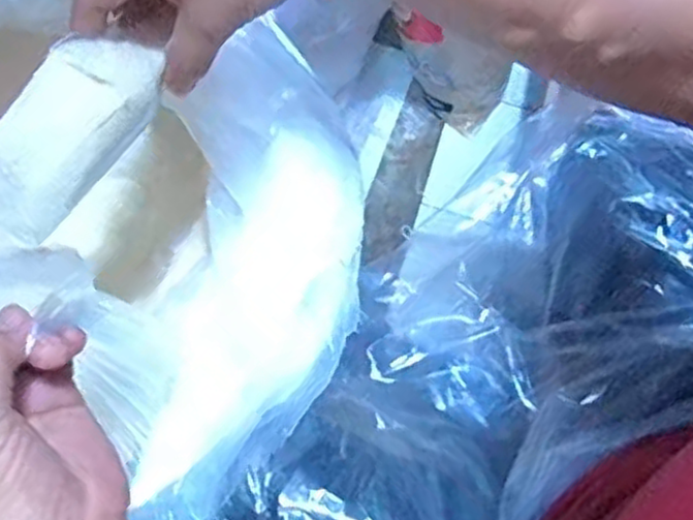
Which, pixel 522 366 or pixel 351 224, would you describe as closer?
pixel 351 224

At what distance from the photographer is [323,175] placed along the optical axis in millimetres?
463

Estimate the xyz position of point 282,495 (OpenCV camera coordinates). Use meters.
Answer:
(-0.041, 0.151, 0.478)

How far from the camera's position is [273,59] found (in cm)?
45.2

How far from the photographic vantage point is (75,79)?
0.331 m

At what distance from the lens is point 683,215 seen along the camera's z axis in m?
0.551

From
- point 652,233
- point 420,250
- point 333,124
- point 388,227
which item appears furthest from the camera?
point 388,227

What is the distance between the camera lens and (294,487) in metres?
0.481

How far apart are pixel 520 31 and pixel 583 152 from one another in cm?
29.4

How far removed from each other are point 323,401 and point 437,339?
0.126m

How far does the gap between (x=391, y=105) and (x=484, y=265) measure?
1.624 feet

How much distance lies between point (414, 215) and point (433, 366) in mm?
465

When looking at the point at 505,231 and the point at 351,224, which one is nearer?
the point at 351,224

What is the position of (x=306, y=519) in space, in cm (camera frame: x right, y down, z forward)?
(-2.6, 16.5, 47.5)

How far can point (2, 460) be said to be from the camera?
252 mm

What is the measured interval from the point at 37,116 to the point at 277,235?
0.588 ft

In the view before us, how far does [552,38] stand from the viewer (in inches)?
12.12

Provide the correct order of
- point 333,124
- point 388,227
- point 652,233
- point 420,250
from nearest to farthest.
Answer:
point 333,124
point 652,233
point 420,250
point 388,227

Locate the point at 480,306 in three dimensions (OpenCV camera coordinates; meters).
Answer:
(0.110, 0.038, 0.608)

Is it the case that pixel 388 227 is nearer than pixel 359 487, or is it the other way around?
pixel 359 487

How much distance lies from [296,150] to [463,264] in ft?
0.682

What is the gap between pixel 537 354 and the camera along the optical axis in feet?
1.900

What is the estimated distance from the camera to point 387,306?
59.8 centimetres
